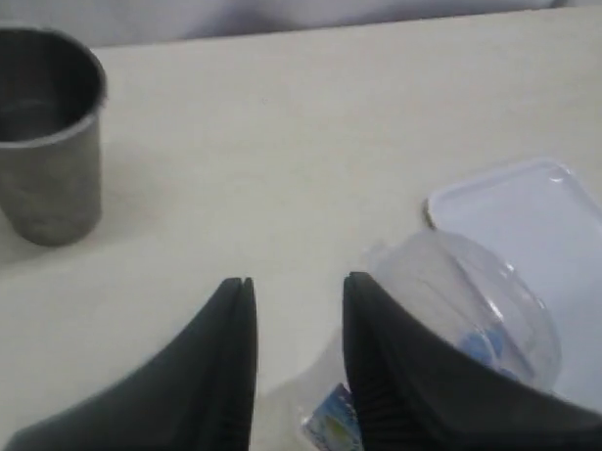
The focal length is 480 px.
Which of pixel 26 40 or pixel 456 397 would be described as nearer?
pixel 456 397

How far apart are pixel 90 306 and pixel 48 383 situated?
0.172 ft

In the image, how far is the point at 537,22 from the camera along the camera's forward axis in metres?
0.706

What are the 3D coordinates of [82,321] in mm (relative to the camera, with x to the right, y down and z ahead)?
(-146, 64, 325)

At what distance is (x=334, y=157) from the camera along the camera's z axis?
1.525ft

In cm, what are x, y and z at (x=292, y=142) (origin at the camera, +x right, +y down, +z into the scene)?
(-0.9, -8.1, 46.4)

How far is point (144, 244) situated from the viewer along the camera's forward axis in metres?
0.367

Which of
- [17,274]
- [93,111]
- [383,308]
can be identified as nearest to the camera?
[383,308]

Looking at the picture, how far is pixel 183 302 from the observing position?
35.0cm

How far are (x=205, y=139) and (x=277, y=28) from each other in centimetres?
20.3

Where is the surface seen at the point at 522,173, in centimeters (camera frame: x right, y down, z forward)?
(23.2, -5.5, 51.2)

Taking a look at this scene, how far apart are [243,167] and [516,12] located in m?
0.529

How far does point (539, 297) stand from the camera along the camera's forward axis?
43.0 centimetres

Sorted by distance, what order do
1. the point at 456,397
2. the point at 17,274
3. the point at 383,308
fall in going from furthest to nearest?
the point at 17,274 → the point at 383,308 → the point at 456,397

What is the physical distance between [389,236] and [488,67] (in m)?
0.322

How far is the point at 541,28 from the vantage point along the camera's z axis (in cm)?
69.8

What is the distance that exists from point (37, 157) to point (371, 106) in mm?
355

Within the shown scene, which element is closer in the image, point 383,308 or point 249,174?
point 383,308

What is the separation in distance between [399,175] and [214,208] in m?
0.186

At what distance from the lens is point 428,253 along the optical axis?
425 millimetres

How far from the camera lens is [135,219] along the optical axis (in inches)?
14.81

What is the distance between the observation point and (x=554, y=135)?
56.4 cm

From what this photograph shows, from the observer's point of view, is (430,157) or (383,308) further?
(430,157)
